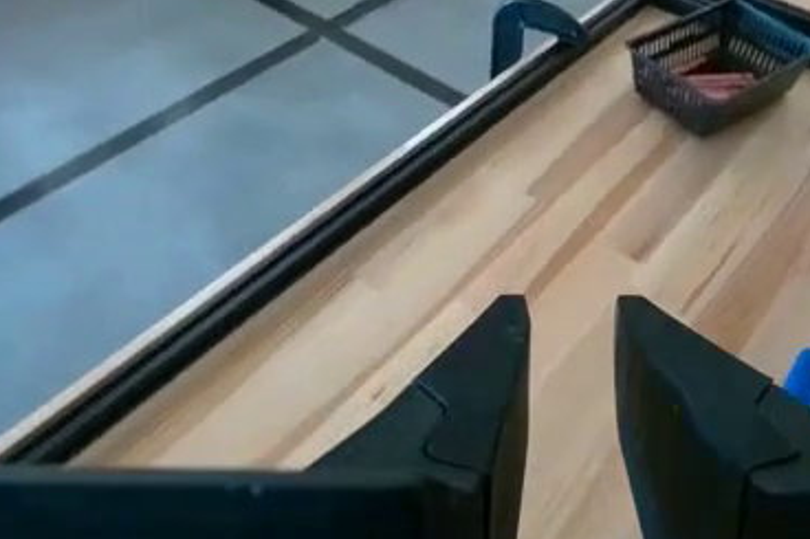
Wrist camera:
How far off is the dark basket at column 729, row 36 from whoever took this picture? -> I'd say 72.5 centimetres.
Measure the width of the dark basket at column 729, row 36 from the image. -> Approximately 16.2 centimetres.
